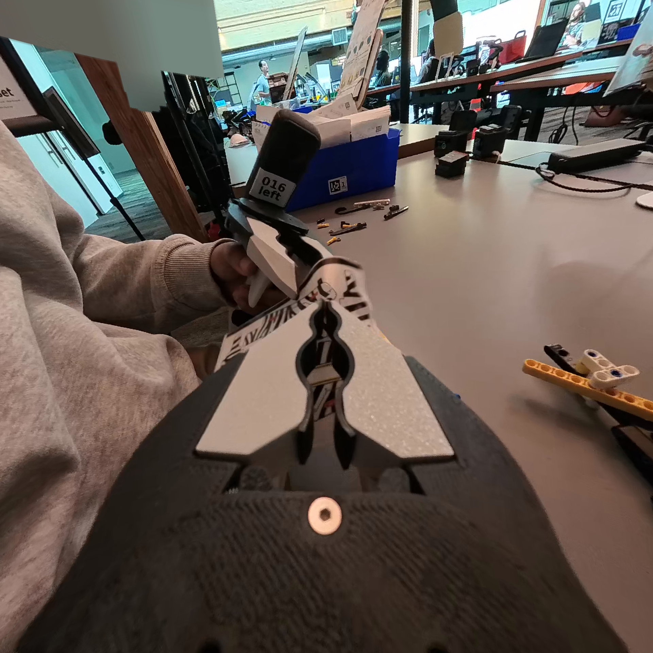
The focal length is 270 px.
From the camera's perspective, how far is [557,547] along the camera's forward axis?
49 millimetres

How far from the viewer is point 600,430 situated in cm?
17.0

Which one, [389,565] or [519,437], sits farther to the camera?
[519,437]

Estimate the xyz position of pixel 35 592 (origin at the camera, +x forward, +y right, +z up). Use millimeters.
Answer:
(107, -114, -104)

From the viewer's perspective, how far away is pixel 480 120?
2.426 m

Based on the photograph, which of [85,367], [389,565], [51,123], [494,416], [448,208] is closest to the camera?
[389,565]

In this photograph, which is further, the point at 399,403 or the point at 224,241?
the point at 224,241

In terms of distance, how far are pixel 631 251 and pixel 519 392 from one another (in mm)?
253

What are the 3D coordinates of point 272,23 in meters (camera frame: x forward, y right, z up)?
(4.703, -0.919, 5.199)

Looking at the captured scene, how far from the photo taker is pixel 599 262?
0.962 ft

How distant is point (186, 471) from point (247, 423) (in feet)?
0.054

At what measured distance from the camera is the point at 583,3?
4.791m

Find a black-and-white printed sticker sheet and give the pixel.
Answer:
(339, 282)

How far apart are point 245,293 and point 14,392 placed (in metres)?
0.178

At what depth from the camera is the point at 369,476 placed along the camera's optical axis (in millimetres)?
75

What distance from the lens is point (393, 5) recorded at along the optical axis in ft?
16.337

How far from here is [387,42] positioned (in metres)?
4.834

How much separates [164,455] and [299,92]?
5946 millimetres
